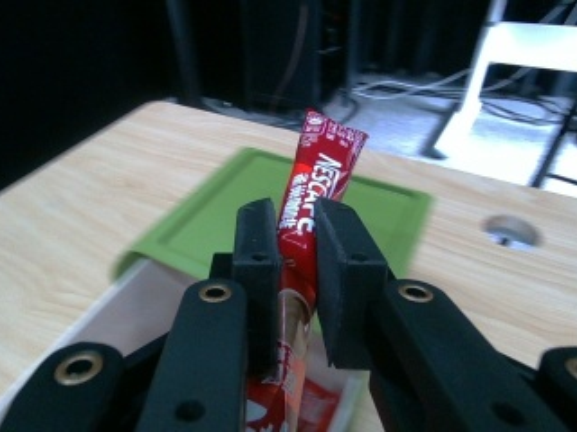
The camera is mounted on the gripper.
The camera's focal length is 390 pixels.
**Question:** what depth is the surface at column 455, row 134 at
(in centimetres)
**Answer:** approx. 151.0 cm

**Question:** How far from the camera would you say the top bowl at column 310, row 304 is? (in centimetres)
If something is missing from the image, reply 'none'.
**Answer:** none

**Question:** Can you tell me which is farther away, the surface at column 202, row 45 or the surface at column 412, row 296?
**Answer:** the surface at column 202, row 45

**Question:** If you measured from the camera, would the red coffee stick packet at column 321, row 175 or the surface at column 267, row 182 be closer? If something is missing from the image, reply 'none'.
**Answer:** the red coffee stick packet at column 321, row 175

